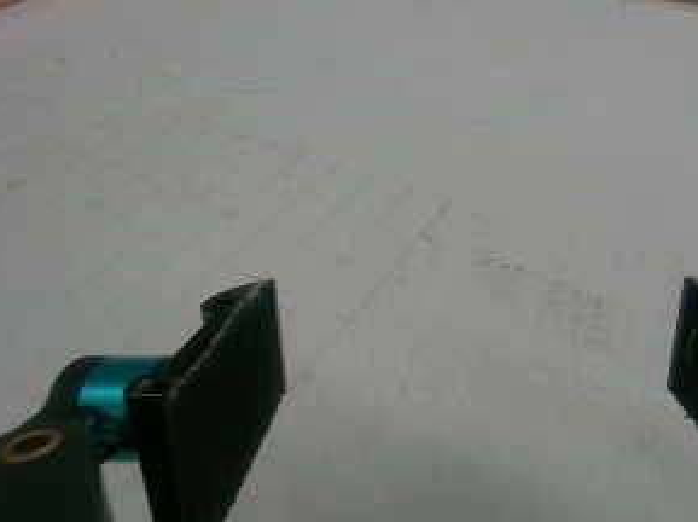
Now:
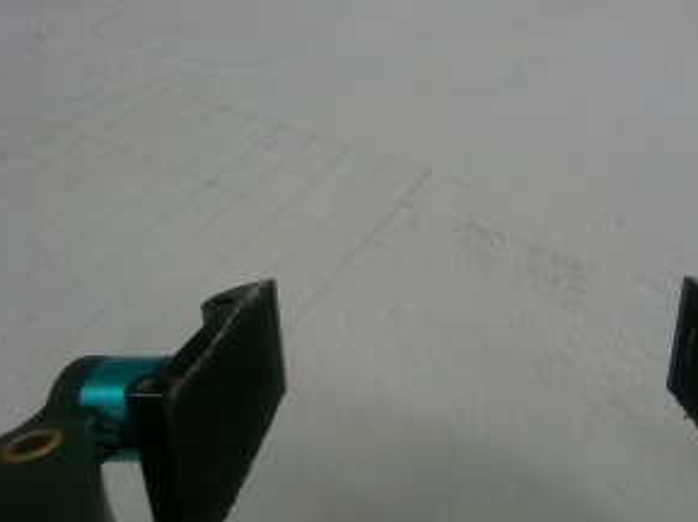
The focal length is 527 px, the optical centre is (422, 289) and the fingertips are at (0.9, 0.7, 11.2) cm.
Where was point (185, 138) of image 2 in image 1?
[206, 167]
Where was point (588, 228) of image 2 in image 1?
[608, 264]
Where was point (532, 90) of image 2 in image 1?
[549, 121]
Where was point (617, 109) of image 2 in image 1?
[634, 142]
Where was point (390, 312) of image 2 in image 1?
[413, 350]
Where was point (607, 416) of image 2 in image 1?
[633, 461]
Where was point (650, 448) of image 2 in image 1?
[677, 494]
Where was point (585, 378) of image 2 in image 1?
[610, 420]
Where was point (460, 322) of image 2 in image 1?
[483, 361]
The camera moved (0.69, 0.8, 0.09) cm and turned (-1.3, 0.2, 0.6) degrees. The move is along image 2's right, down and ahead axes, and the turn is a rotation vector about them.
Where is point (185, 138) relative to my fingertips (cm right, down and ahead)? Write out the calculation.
In image 1: (206, 167)
Lens distortion: small
With the camera's turn undone = (206, 167) rotated by (1.3, -0.2, -0.6) degrees = (201, 156)
Disparity in y = 156 - 138 = 18 px
Pixels from centre = 156 - 289 = -133 px
Depth = (focal length * move down - pixels from centre * move ahead) / disparity = (527 * 0.8 - (-133) * 0.09) / 18 = (421.6 - (-11.97)) / 18 = 433.57 / 18 = 24.1 cm
Right of the camera = (x - centre x) * depth / focal length = (185 - 422) * 24.1 / 527 = -10.8 cm
Down from the camera = (y - centre y) * depth / focal length = (138 - 289) * 24.1 / 527 = -6.9 cm
Offset = (right, down, depth) - fingertips = (-10.8, -6.9, 24.1) - (0.9, 0.7, 11.2) = (-11.7, -7.6, 12.9) cm
Between the fingers? no
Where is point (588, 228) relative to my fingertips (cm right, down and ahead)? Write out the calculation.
In image 1: (608, 264)
Lens distortion: small
With the camera's turn undone = (608, 264) rotated by (1.3, -0.2, -0.6) degrees = (606, 250)
Disparity in y = 250 - 228 = 22 px
Pixels from centre = 250 - 289 = -39 px
Depth = (focal length * move down - pixels from centre * move ahead) / disparity = (527 * 0.8 - (-39) * 0.09) / 22 = (421.6 - (-3.51)) / 22 = 425.11 / 22 = 19.3 cm
Right of the camera = (x - centre x) * depth / focal length = (588 - 422) * 19.3 / 527 = 6.1 cm
Down from the camera = (y - centre y) * depth / focal length = (228 - 289) * 19.3 / 527 = -2.2 cm
Offset = (right, down, depth) - fingertips = (6.1, -2.2, 19.3) - (0.9, 0.7, 11.2) = (5.2, -2.9, 8.1) cm
Between the fingers? no
